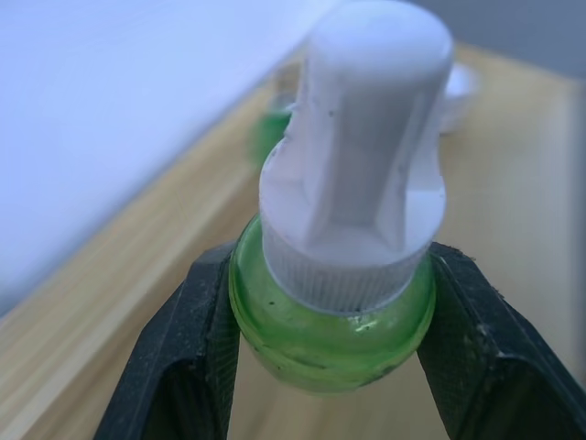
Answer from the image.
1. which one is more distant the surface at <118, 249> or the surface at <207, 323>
the surface at <118, 249>
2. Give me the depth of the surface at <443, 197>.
0.057 m
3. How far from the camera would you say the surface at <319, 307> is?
0.061 m
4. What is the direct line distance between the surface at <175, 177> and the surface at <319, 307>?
0.241 m
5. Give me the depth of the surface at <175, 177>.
0.277 m
